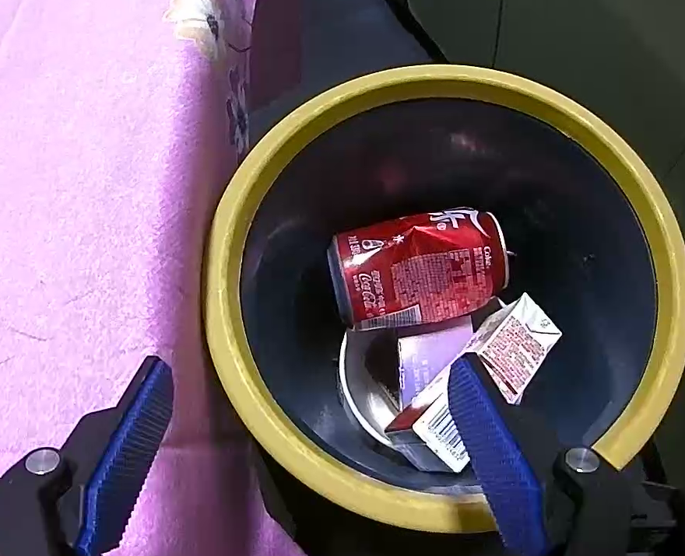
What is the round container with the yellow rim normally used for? Holding rubbish
The bin located at (231, 231) and the spot at pixel (383, 153): how much farther off is the second one? 6cm.
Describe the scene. A dark round bin with a yellow rim holds a dented red Coca-Cola can, some small cartons and a pale round-rimmed item. A pink cloth covers the surface to the left. Two gripper fingers with blue ridged pads reach in from the bottom of the view.
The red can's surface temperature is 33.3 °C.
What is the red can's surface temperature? 33.3 °C
Is the spot at pixel (153, 271) nearer to the point the photo was taken from than the spot at pixel (396, 20)? (Y/N) Y.
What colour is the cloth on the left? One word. Pink
